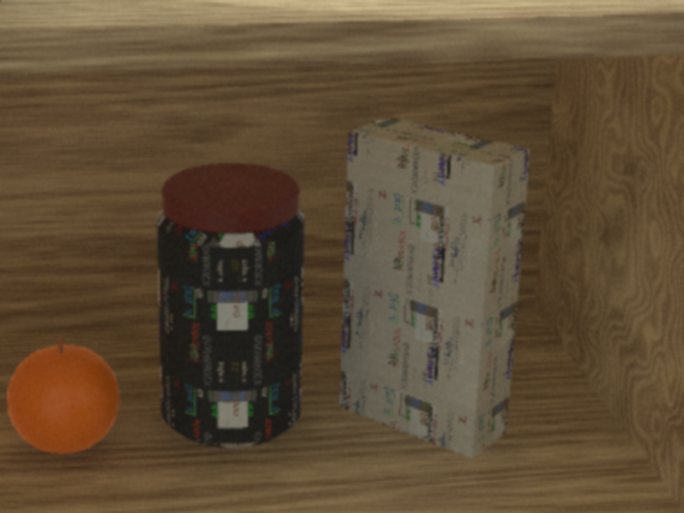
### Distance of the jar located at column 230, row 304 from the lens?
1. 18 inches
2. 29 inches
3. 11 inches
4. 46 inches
2

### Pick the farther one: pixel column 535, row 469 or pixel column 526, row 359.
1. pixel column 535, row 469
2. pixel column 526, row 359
2

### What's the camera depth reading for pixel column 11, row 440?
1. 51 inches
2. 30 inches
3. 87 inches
2

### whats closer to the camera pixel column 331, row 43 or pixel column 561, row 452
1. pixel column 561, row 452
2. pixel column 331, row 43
2

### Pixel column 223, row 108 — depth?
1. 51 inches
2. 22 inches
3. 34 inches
3

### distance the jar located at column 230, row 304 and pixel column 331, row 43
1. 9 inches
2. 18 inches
1

